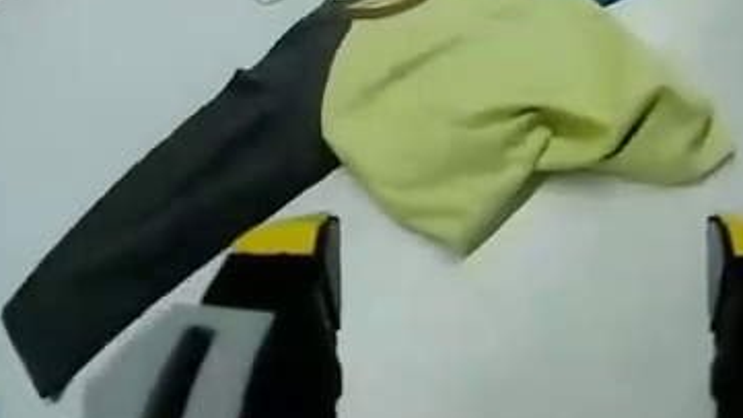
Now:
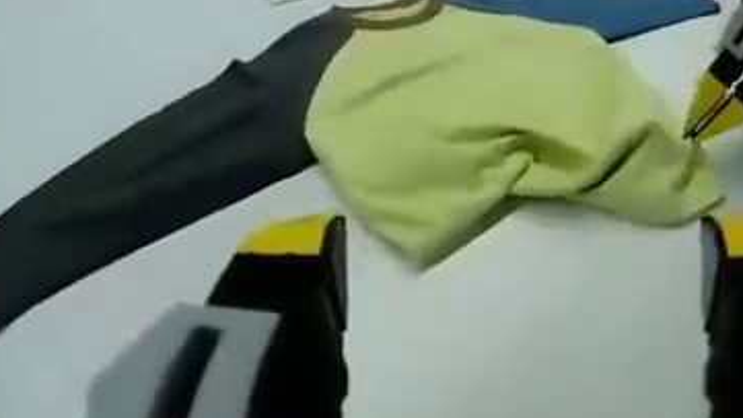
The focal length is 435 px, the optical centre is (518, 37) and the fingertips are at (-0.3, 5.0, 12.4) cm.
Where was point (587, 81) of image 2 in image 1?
[590, 48]
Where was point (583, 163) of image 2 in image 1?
[600, 133]
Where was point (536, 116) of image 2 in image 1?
[547, 90]
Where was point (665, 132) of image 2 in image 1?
[676, 94]
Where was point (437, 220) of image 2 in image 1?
[469, 207]
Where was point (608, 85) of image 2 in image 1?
[612, 51]
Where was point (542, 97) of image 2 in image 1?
[549, 70]
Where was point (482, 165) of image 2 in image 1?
[505, 146]
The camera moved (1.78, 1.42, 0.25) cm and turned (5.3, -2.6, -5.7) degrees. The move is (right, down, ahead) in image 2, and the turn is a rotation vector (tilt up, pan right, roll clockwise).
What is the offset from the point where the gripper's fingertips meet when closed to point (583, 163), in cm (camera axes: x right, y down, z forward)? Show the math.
Same point in image 1: (600, 133)
Lens distortion: small
Without the rotation = (600, 133) rotated by (-5.3, 2.6, 5.7) degrees = (611, 186)
Disparity in x = 611 - 583 = 28 px
Pixels from centre = 611 - 518 = 93 px
Depth = (focal length · move right - pixels from centre · move ahead) / disparity = (435 · 1.78 - 93 · 0.25) / 28 = (774.3 - 23.25) / 28 = 751.05 / 28 = 26.8 cm
Right of the camera ≈ 4.1 cm
Down from the camera ≈ 8.1 cm
From the fingertips = (right, down, depth) - fingertips = (4.1, 8.1, 26.8) - (-0.3, 5.0, 12.4) = (4.4, 3.1, 14.4) cm
Between the fingers? no
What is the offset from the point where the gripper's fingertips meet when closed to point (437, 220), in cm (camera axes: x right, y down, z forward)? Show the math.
Same point in image 1: (469, 207)
Lens distortion: too large to triangulate
Depth by eye ≈ 22.7 cm
Right of the camera ≈ -4.6 cm
Down from the camera ≈ 10.4 cm
From the fingertips = (right, down, depth) - fingertips = (-4.6, 10.4, 22.7) - (-0.3, 5.0, 12.4) = (-4.3, 5.4, 10.3) cm
Between the fingers? no
